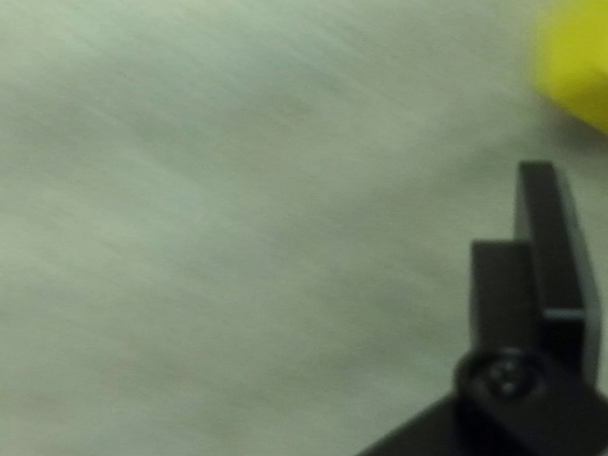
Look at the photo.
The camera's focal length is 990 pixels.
depth of the spot at pixel (205, 409)
(Unit: inches) No need to be exact. 15
Range to the spot at pixel (463, 37), in inches? No need to be exact. 11
Work out whether the spot at pixel (5, 394) or the spot at pixel (532, 121) is the more distant one. spot at pixel (5, 394)
What's the depth to the spot at pixel (194, 126), in inches? No need to be exact. 11
Compute the depth of the spot at pixel (105, 249) in camera coordinates. (Unit: inches) No need to be exact. 12
